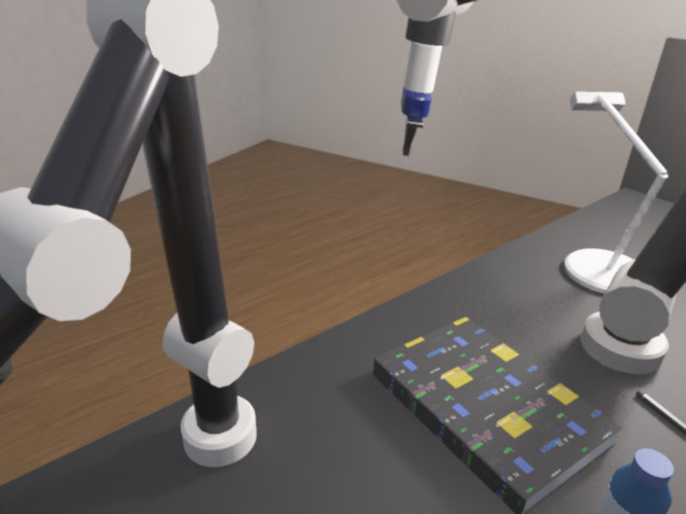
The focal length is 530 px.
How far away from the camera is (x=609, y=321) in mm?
711

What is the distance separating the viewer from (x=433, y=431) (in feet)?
2.041

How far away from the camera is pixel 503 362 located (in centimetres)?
69.2

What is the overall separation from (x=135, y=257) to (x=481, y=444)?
2.152 metres

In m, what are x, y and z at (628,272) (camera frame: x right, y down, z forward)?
(0.379, 0.021, 0.706)

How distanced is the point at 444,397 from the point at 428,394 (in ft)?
0.064

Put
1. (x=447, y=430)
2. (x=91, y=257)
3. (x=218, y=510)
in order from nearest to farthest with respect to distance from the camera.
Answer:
(x=91, y=257), (x=218, y=510), (x=447, y=430)

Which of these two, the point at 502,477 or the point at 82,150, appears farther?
the point at 502,477

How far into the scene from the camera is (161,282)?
7.375 feet

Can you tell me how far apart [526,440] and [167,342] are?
0.397m

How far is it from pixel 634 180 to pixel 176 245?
120.4 cm

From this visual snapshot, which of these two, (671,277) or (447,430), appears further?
(671,277)

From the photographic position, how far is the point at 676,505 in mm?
552

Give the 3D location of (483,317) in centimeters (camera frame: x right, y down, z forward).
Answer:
(21.8, 9.4, 82.6)

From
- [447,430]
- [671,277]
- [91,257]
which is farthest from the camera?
[671,277]

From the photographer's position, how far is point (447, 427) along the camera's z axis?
0.597m

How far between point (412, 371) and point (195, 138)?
16.05 inches

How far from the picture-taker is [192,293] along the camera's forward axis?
475mm

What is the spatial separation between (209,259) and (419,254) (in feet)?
6.893

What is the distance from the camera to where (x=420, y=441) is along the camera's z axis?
61.4 cm

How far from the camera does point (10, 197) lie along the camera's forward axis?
1.011ft

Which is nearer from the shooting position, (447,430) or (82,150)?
(82,150)

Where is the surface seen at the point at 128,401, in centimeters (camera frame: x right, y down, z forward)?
(-67.2, 45.2, 166.0)
